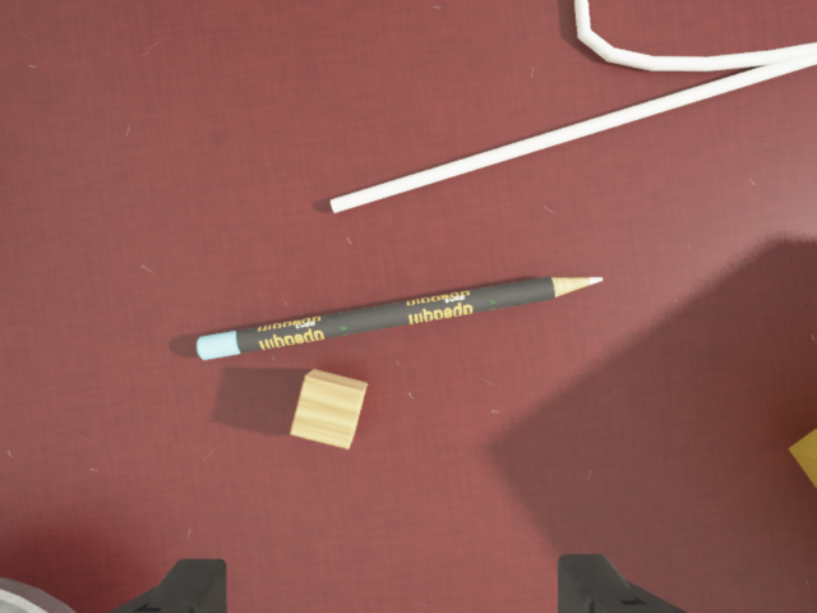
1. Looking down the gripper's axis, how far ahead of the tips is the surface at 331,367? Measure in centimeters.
11.8 cm
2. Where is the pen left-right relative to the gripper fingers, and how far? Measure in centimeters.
left by 0.2 cm
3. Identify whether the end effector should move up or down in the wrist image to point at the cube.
up
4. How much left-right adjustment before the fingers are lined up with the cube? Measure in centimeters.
left by 2.2 cm
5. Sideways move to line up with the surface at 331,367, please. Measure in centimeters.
left by 2.3 cm
